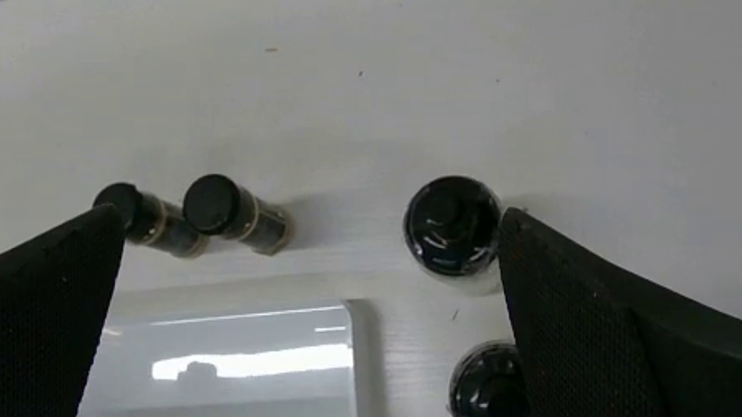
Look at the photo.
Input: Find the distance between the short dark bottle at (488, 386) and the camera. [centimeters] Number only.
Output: 32.4
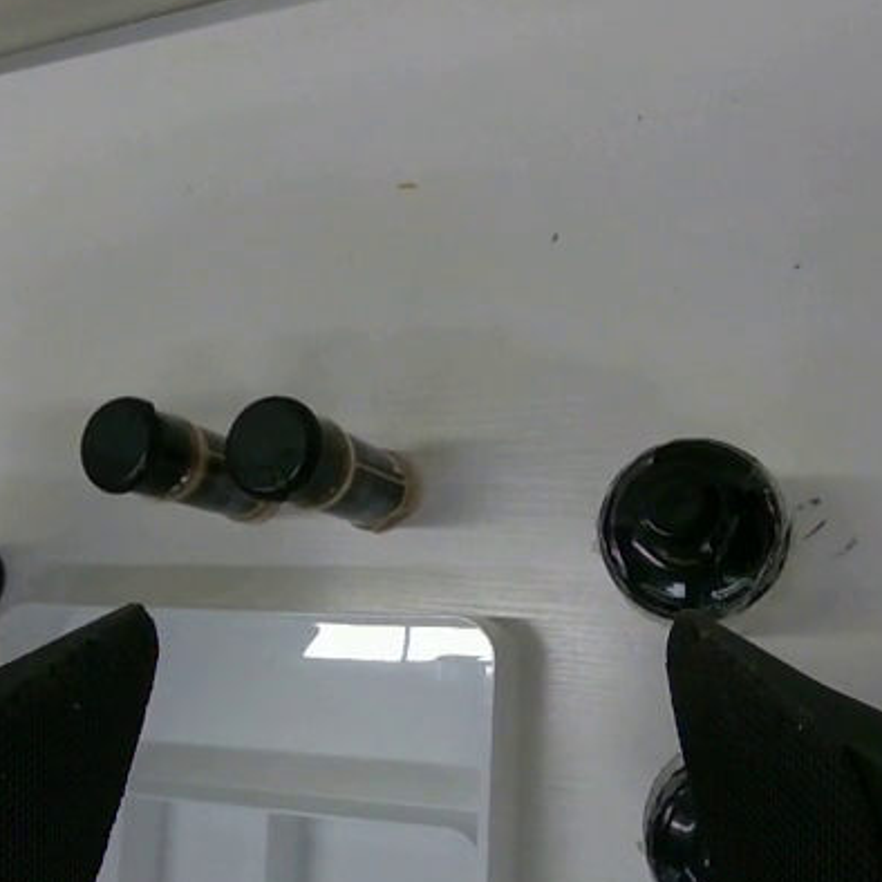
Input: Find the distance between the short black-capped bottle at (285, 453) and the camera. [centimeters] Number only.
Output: 33.0
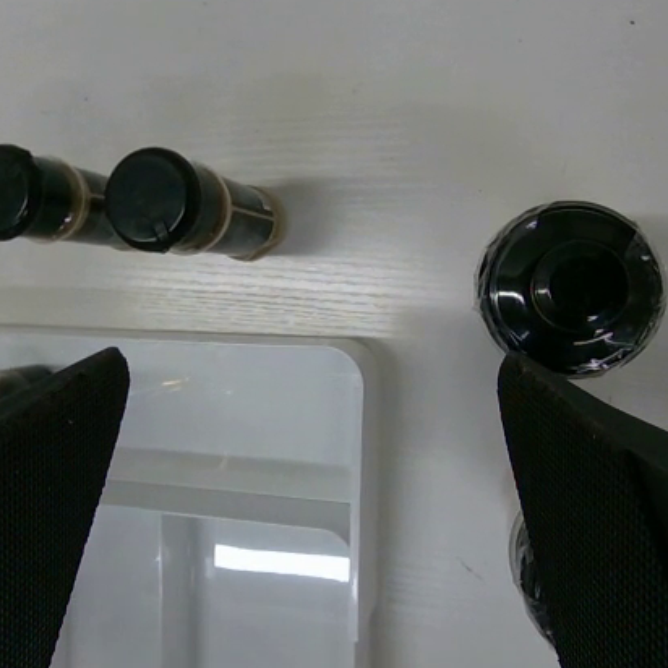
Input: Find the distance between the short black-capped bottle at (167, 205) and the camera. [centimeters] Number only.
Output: 24.4
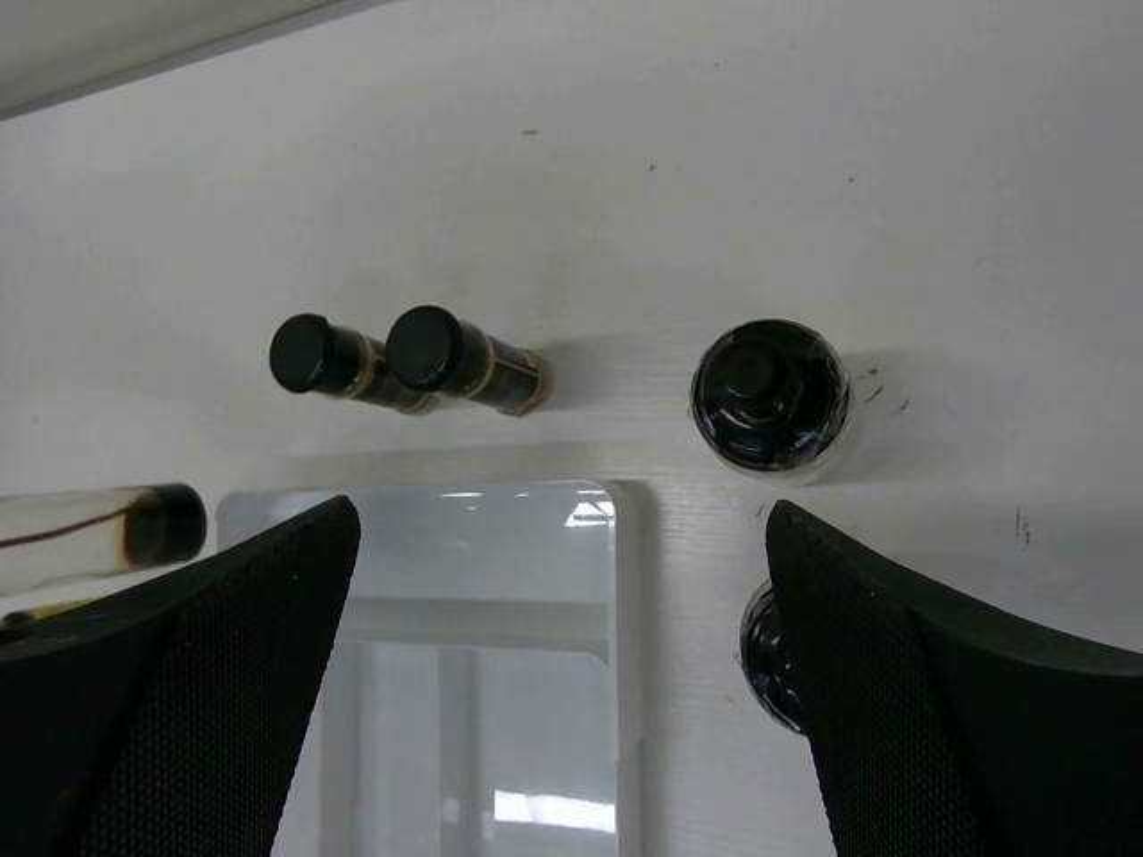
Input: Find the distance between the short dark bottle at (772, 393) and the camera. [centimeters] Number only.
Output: 22.5
